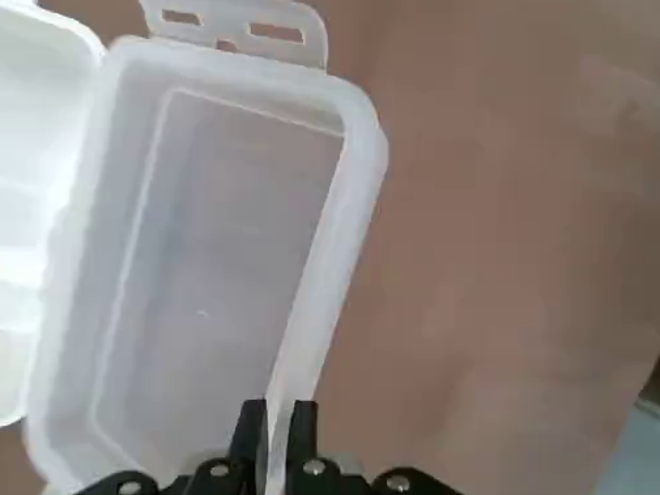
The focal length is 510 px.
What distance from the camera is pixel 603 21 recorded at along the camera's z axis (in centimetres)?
41.5

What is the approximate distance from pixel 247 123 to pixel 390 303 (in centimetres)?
24.7

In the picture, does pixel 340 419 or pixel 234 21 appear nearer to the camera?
pixel 234 21

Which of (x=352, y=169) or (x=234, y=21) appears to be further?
(x=234, y=21)

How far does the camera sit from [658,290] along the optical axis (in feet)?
1.681

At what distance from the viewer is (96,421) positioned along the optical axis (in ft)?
0.849

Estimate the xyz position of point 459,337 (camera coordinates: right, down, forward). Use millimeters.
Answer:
(117, 82, 463)

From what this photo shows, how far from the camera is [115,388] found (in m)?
0.263

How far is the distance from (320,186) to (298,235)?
0.026 meters

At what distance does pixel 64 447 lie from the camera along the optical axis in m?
0.242

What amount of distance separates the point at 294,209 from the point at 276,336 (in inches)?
2.45

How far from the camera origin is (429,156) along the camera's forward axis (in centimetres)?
40.6

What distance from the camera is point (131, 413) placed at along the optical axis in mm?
262

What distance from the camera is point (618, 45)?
42.5cm

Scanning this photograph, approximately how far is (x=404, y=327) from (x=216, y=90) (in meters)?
0.292

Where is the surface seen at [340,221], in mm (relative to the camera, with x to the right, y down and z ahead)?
(3, -8, 150)

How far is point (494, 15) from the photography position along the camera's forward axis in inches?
15.36

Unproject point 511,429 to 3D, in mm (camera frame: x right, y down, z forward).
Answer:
(181, 181, 511)

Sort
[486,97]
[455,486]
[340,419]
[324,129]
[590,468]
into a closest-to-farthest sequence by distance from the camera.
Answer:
[324,129] < [486,97] < [340,419] < [455,486] < [590,468]

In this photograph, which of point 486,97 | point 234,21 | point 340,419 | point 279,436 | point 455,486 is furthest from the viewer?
point 455,486

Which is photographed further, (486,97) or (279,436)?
(486,97)

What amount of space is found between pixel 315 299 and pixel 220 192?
111mm

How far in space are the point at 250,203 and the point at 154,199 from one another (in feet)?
0.160
